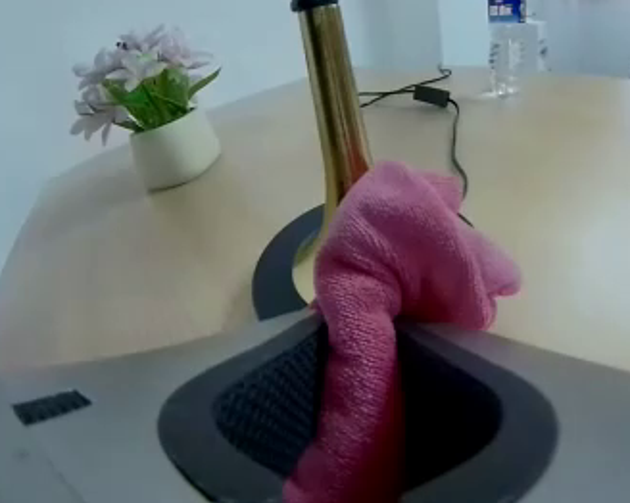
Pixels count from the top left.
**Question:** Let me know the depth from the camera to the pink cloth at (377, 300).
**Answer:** 0.101 metres.

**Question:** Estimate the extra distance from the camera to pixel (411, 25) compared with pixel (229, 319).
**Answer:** 0.701 metres.

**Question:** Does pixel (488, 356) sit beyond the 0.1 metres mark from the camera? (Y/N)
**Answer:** N.

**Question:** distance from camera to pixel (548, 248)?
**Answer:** 0.153 metres.

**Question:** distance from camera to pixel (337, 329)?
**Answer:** 0.101 metres.

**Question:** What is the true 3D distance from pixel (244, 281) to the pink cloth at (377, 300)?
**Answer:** 0.129 metres.

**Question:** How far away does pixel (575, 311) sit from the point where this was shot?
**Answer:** 0.120 metres.

